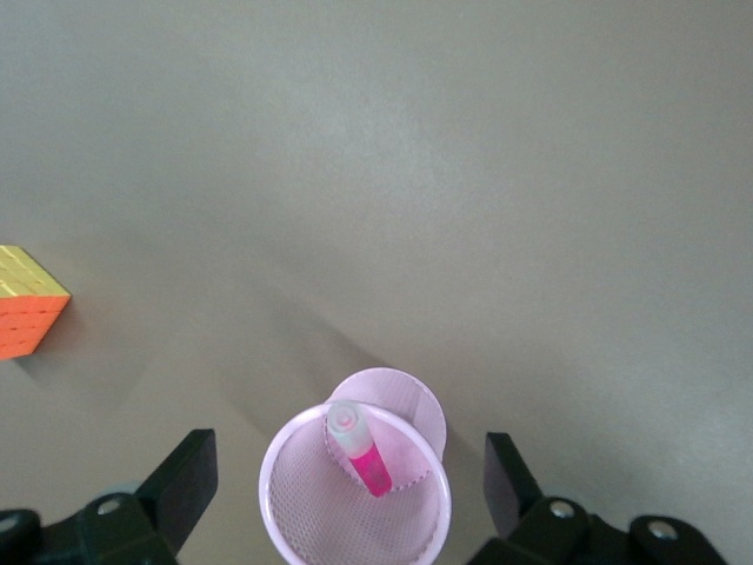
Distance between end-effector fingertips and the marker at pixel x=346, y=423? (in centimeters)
3.2

